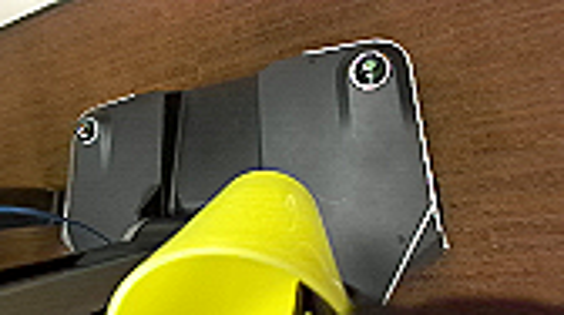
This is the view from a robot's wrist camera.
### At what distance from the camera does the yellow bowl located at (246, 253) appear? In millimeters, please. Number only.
89

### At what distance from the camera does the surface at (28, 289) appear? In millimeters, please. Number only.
188

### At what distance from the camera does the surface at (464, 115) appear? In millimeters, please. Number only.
466

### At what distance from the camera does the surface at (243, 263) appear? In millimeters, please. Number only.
137

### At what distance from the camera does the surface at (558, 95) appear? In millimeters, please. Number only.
486

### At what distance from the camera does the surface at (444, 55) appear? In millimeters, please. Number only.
488

